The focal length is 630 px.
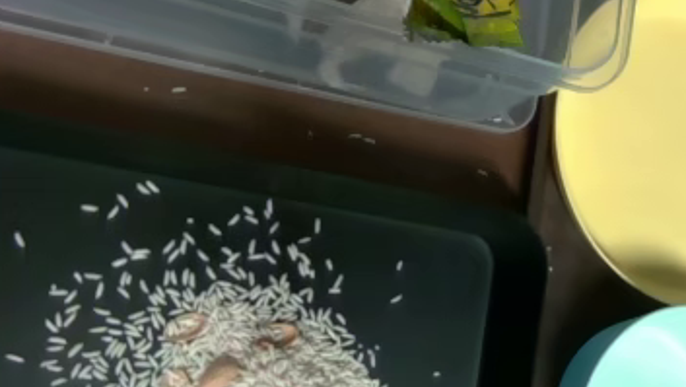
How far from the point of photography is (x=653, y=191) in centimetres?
33.1

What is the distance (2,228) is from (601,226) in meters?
0.28

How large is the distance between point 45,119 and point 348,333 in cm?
15.3

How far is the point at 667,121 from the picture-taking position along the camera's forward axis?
0.34 metres

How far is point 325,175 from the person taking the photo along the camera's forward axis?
0.28m

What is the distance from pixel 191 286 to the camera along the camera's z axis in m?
0.29

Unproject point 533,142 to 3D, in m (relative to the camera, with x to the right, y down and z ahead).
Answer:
(0.102, -0.027, 0.328)

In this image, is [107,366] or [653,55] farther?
[653,55]

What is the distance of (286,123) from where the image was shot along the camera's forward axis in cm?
30.8

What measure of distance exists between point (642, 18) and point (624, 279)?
0.15 m

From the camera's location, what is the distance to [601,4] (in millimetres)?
244

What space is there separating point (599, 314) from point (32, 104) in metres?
0.29

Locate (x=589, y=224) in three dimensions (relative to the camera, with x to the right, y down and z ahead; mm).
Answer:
(132, 16, 322)

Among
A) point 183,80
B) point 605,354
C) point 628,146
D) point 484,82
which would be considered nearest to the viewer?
point 484,82

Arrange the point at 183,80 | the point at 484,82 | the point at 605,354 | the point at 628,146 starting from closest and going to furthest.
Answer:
the point at 484,82, the point at 605,354, the point at 183,80, the point at 628,146

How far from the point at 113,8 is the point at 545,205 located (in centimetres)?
21.8

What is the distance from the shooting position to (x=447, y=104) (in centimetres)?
30.6

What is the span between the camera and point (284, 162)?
12.07 inches

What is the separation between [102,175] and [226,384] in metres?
0.10

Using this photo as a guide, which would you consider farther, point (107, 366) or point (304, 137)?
point (304, 137)

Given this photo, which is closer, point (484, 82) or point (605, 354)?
point (484, 82)

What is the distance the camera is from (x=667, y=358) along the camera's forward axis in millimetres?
310

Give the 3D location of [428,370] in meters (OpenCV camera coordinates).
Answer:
(0.042, 0.086, 0.303)
